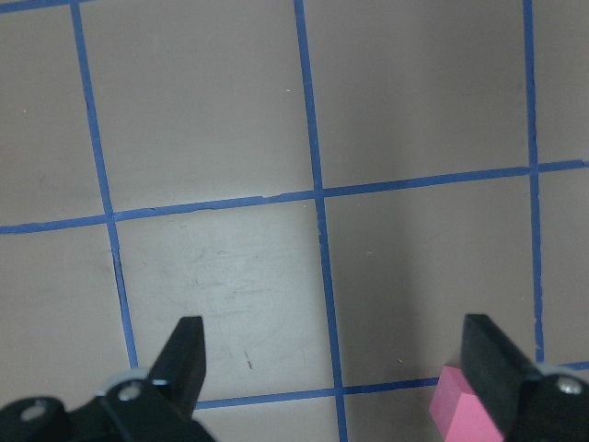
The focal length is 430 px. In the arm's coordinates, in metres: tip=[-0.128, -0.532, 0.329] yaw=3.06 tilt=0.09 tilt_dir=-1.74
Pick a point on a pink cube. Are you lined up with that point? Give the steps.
Pink cube: pixel (463, 421)
Spot straight below the gripper: (317, 221)
Error right in the image ~ 0.148 m
Error up in the image ~ -0.204 m
Image right, in the arm's axes = (cos(yaw), sin(yaw)) = (cos(3.06), sin(3.06)) = (-0.997, 0.082)
Image up, in the arm's axes = (-sin(yaw), cos(yaw)) = (-0.082, -0.997)
Move = error right * image right + error up * image up = 0.148 * (-0.997, 0.082) + (-0.204) * (-0.082, -0.997) = (-0.131, 0.216) m
Goal = tip + move = (-0.128, -0.532) + (-0.131, 0.216) = (-0.259, -0.316) m
Length of the move = sqrt((-0.131)**2 + 0.216**2) = 0.253 m
Lined up (within 0.02 m)? 0.253 >= 0.02, so no
